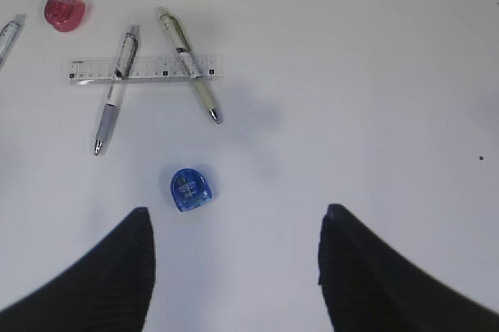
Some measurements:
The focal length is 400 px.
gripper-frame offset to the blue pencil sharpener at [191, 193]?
Left 4 cm; down 15 cm; forward 24 cm.
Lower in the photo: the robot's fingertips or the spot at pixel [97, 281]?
The spot at pixel [97, 281].
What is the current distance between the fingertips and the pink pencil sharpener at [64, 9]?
40 cm.
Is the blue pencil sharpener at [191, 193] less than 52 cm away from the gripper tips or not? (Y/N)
Y.
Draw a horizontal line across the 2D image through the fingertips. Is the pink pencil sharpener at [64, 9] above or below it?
Above.
